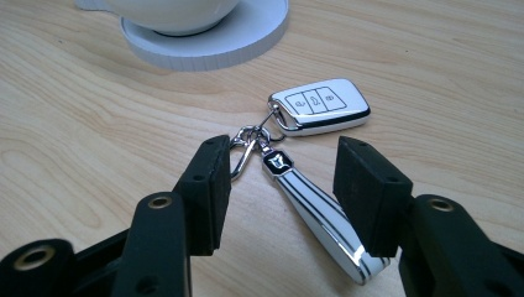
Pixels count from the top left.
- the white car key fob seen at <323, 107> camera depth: 18.4 centimeters.
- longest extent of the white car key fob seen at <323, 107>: 6.4 centimeters.
